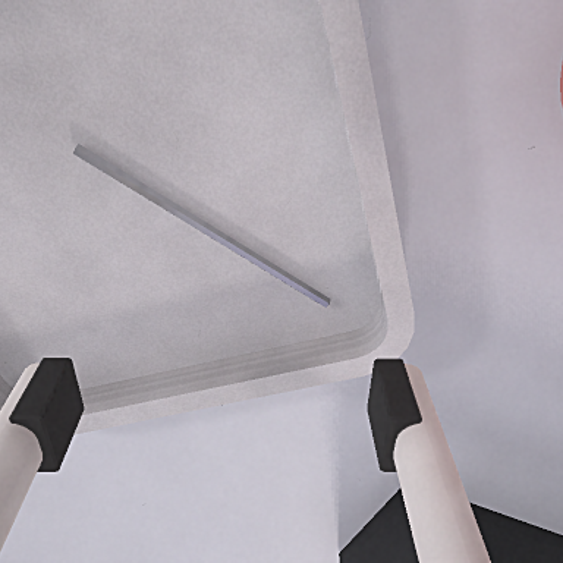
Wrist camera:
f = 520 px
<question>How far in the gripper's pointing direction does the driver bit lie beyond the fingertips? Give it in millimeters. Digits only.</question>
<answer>37</answer>
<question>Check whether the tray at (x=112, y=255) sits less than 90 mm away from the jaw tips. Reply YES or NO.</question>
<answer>YES.</answer>
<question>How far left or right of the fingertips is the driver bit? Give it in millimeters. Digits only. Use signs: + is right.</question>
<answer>-9</answer>
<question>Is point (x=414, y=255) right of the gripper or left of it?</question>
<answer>right</answer>
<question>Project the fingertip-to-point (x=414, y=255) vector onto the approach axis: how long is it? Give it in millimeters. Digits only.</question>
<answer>41</answer>
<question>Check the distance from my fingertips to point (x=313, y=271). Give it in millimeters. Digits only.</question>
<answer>45</answer>
